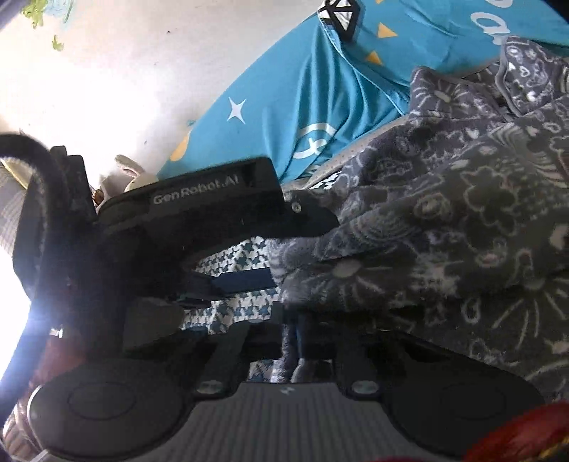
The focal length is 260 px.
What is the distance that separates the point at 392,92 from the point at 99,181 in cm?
90.9

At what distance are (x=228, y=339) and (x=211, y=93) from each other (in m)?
0.459

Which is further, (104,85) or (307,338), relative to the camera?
(104,85)

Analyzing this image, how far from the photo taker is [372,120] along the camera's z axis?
0.854 ft

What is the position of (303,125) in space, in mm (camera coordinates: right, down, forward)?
(20, -147, 304)

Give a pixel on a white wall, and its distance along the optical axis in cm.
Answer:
(125, 64), 38.1 cm

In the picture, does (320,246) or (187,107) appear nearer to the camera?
(320,246)

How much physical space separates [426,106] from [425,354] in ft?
0.615

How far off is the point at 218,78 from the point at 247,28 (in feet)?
0.352

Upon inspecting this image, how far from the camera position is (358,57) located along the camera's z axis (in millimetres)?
221

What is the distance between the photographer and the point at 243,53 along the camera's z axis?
0.334 meters

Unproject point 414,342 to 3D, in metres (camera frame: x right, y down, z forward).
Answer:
(0.039, 0.030, 0.073)

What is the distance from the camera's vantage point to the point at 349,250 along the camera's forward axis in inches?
4.35

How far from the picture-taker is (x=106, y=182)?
2.351 ft

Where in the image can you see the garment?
[445, 220]

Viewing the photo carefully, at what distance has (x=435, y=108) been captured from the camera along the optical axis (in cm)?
16.4

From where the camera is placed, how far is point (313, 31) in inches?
8.98

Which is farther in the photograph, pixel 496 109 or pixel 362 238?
pixel 496 109

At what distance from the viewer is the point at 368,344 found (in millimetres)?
75
